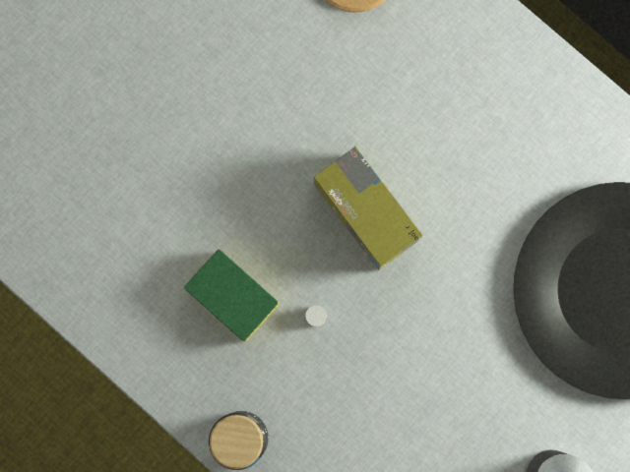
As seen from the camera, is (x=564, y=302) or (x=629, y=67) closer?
(x=564, y=302)

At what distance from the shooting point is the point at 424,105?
1744 mm

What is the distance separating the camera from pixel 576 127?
1.74m

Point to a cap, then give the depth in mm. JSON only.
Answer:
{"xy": [316, 316], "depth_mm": 1699}

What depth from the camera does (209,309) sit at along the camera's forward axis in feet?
5.54

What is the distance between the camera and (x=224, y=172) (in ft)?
5.70

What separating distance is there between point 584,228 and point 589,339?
5.32 inches

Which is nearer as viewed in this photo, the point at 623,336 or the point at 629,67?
the point at 623,336

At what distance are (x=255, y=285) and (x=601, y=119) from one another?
1.555ft

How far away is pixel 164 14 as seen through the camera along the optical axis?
1.76 meters

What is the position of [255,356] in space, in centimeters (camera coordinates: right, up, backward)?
(-7.2, -14.7, -171.6)

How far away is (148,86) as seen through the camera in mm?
1750

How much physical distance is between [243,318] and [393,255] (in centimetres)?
19.5

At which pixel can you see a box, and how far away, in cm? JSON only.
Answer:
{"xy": [366, 207], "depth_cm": 166.2}

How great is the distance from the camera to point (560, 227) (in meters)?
1.72

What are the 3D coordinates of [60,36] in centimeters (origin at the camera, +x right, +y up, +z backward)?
(-31.6, 24.8, -175.6)

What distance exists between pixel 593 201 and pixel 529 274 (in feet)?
0.39

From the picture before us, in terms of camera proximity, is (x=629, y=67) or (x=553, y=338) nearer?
(x=553, y=338)

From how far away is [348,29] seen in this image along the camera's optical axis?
175.5cm
